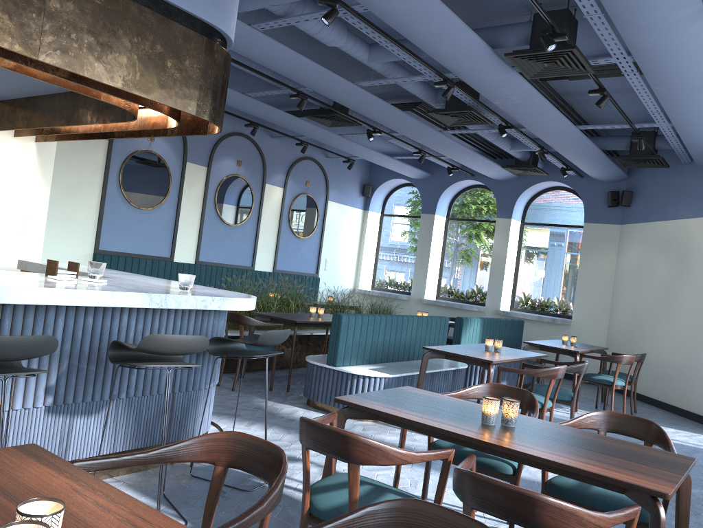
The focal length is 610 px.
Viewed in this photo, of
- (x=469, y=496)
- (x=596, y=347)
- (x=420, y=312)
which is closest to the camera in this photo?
(x=469, y=496)

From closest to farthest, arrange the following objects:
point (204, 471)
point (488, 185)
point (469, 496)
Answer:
1. point (469, 496)
2. point (204, 471)
3. point (488, 185)

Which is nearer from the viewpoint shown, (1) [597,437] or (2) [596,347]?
(1) [597,437]

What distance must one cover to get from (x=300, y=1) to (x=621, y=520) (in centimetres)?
488

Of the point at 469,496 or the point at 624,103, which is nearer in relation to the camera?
the point at 469,496

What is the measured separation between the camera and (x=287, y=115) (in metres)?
8.73

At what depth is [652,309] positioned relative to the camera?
900 centimetres

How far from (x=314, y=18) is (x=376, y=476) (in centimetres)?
377

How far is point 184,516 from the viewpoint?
3.13m

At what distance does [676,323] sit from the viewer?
27.7 ft

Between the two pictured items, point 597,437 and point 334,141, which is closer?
point 597,437

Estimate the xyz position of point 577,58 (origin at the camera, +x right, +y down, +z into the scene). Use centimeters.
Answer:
(190, -174, 514)

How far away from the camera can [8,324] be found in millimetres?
2947

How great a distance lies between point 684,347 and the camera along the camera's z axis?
8.25 m

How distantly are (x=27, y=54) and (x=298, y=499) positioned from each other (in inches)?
109

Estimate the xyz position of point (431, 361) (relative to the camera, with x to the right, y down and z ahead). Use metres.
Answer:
(0.92, 1.11, 6.98)

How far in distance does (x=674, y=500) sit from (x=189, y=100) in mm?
4400

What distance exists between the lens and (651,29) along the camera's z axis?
4.44m

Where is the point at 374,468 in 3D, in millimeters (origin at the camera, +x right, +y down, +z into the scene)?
(162, 1441, 4297)

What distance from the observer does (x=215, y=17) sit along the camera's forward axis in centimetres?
387

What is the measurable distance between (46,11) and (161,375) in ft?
6.83

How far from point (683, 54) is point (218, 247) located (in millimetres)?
7156

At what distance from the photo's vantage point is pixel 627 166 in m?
8.88
